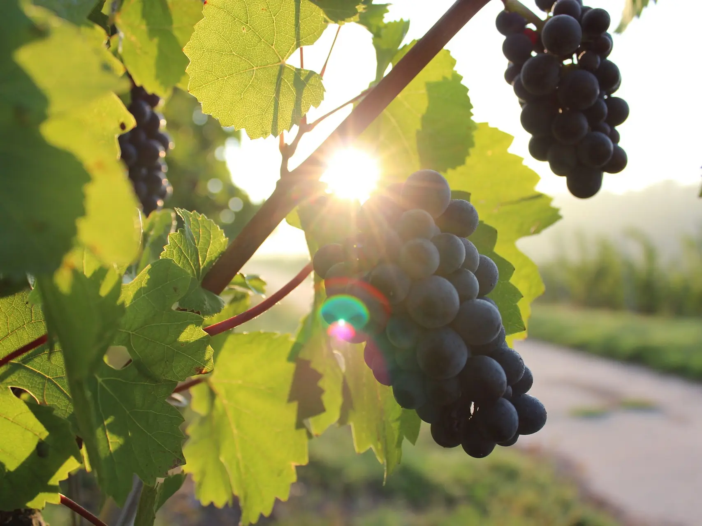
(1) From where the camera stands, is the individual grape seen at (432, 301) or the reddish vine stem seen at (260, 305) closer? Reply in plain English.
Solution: Going with the individual grape.
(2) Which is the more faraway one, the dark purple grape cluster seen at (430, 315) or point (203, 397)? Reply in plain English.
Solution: Point (203, 397) is more distant.
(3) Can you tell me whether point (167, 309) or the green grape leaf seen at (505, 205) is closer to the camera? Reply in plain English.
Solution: Point (167, 309) is the nearer one.
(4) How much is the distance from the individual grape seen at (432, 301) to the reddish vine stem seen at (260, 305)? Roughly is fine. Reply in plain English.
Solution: It comes to 74 millimeters.
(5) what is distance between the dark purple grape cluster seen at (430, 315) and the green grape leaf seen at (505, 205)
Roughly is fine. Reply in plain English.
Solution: approx 113 millimeters
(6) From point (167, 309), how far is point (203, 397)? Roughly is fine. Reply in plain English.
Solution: About 100 millimeters apart.
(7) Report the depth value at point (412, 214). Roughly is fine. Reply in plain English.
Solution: Close to 216 millimeters.
